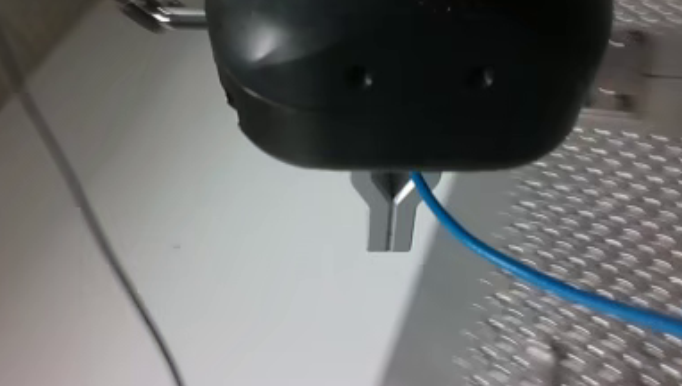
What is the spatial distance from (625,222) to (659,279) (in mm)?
47

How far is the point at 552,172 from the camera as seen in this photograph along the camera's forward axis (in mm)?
419

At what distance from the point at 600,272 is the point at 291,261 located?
23.1 cm

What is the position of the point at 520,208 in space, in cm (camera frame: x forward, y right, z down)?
(40.7, 13.5, 1.1)

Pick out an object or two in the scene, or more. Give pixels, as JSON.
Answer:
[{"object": "cable", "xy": [545, 288]}]

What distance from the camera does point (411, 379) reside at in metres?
0.351

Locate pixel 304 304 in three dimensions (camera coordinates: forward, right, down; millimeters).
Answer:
(416, -28, 86)

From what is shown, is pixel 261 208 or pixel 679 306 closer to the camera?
pixel 679 306

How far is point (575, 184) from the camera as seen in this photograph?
0.406 metres

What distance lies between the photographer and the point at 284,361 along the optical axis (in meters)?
0.392

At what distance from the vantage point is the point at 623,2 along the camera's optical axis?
1.674 ft

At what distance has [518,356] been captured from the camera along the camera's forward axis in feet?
1.116

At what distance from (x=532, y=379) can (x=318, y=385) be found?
0.141 metres

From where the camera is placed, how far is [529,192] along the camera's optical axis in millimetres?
413

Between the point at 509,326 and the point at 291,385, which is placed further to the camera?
the point at 291,385

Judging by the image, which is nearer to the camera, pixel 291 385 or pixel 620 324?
pixel 620 324

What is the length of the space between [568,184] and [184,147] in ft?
1.291

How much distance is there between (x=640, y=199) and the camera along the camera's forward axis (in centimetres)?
38.3
